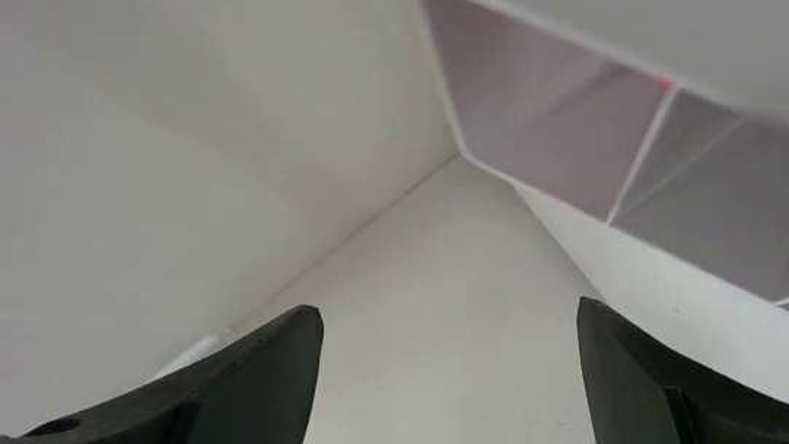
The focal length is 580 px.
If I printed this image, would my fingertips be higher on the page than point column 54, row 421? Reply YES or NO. YES
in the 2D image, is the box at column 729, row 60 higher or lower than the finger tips higher
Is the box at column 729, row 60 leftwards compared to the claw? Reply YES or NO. NO
